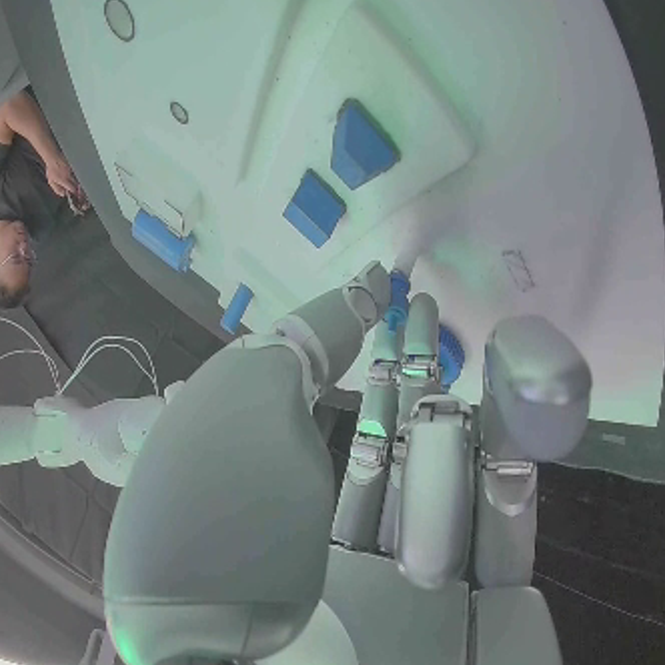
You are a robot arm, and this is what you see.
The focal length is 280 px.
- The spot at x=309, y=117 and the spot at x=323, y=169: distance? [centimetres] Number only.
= 2.0
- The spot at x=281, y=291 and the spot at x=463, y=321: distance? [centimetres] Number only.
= 14.1
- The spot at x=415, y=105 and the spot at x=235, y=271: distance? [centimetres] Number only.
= 19.3
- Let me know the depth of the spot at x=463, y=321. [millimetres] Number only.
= 143
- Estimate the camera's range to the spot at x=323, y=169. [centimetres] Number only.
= 11.0
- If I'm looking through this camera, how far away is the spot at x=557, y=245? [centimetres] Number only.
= 8.3
